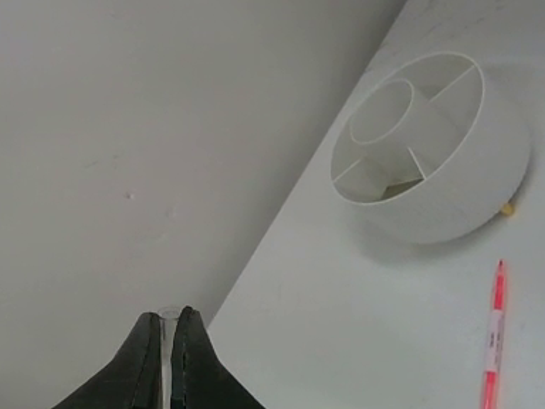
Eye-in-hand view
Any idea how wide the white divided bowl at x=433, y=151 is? 13.1 cm
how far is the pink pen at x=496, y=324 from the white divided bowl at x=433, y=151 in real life 14.0 cm
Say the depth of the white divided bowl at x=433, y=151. 43.9 cm
